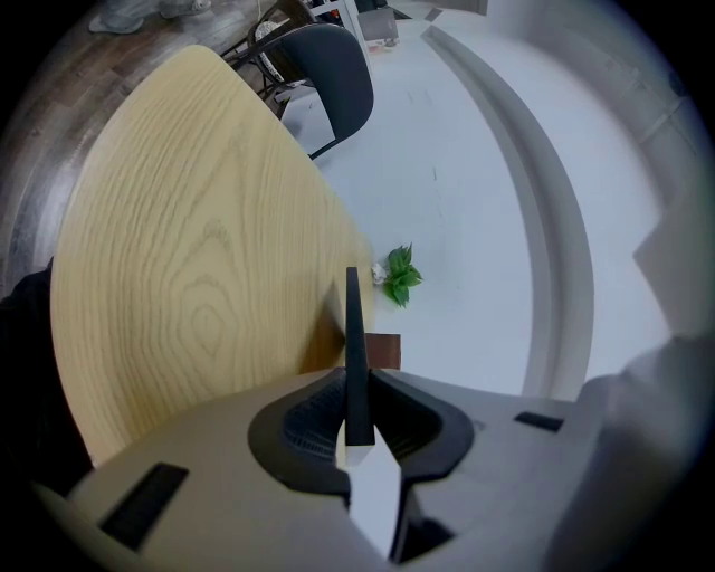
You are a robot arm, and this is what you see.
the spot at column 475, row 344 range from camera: 503mm.
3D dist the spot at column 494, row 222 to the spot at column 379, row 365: 647mm.
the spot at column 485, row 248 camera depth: 517mm.
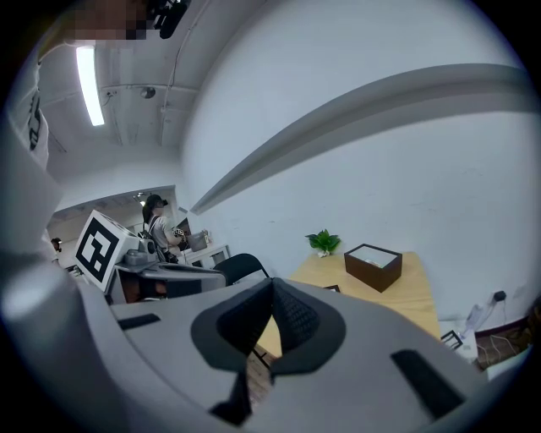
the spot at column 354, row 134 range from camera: 518mm.
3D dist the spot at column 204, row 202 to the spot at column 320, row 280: 2190mm.
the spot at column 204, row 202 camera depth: 2102mm.
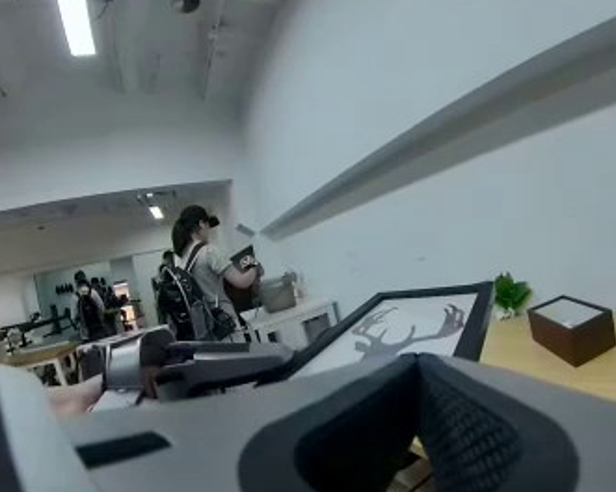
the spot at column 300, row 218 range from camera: 2540mm.
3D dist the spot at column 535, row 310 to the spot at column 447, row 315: 588mm.
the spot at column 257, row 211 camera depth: 3315mm.
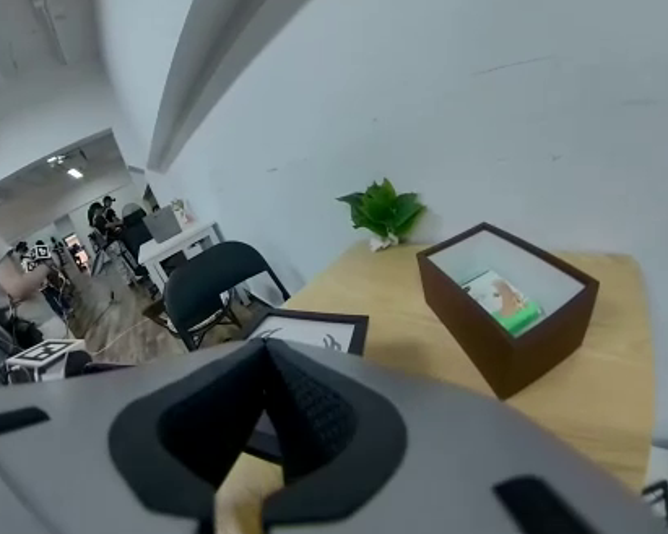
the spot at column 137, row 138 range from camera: 1873mm.
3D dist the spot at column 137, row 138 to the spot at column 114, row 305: 2540mm.
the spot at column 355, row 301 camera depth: 501mm.
